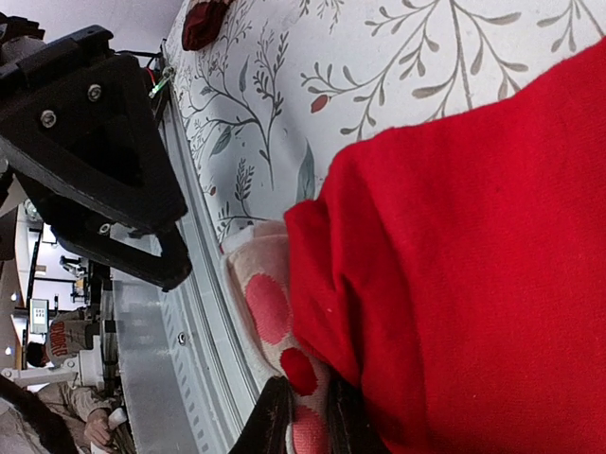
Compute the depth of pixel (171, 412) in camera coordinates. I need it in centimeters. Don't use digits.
Twenty-four centimetres
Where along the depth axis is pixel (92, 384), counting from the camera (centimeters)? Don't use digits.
Seventy centimetres
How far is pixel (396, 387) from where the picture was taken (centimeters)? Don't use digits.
Seven centimetres
